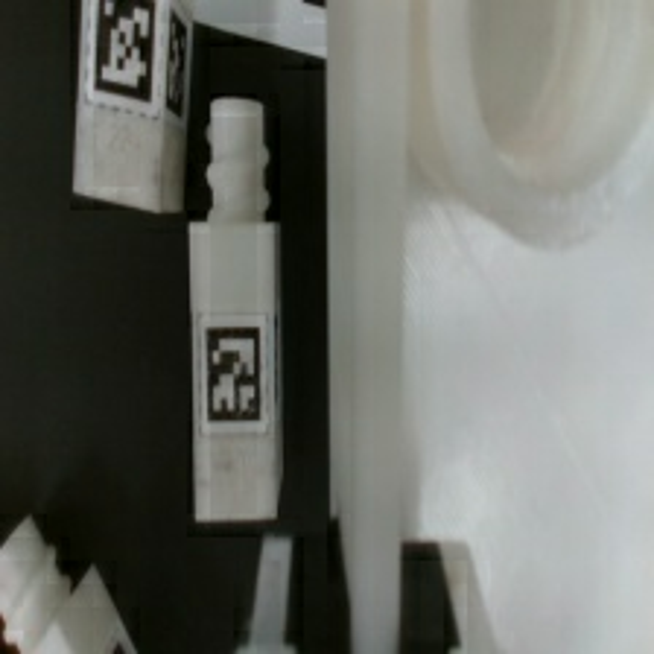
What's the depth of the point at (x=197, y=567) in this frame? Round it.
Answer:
around 0.20 meters
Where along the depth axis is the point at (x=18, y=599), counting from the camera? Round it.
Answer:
around 0.18 meters
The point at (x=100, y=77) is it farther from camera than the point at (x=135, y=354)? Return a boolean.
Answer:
false
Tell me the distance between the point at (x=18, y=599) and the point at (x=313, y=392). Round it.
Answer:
around 0.12 meters
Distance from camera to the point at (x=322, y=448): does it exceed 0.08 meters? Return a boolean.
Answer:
true
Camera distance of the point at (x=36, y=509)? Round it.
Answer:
around 0.20 meters
